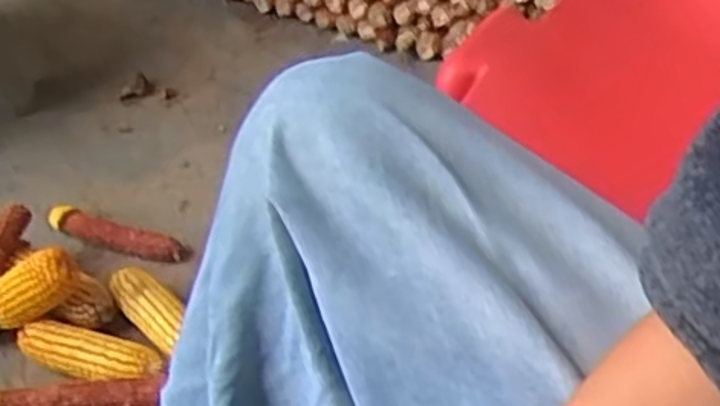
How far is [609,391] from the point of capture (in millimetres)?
324

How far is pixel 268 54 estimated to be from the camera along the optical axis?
1.27 m

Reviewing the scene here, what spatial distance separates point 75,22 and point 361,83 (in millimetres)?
993

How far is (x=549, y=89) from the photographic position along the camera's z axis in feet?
2.19

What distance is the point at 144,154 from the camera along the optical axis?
1.09 meters

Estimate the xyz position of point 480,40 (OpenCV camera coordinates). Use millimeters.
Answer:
(86, -115, 628)

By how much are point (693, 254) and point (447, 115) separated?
13.1cm

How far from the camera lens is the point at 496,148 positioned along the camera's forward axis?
379 mm

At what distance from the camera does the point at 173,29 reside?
1266mm

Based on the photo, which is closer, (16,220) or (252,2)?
(16,220)

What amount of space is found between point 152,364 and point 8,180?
0.37 meters

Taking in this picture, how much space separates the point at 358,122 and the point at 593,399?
0.15 metres

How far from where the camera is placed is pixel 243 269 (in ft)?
1.43

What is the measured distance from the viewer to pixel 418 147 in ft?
1.20

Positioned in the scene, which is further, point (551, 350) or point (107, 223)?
point (107, 223)

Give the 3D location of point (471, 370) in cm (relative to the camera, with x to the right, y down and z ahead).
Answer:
(4.7, 7.0, 36.6)

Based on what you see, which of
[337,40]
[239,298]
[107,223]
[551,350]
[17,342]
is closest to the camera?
[551,350]

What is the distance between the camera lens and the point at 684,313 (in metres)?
0.29

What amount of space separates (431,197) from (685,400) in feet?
0.40

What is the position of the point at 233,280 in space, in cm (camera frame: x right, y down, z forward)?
(-6.4, 3.9, 44.0)

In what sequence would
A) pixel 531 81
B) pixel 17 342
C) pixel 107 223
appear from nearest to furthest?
pixel 531 81, pixel 17 342, pixel 107 223

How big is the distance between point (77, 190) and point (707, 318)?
873mm

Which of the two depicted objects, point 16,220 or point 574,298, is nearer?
point 574,298
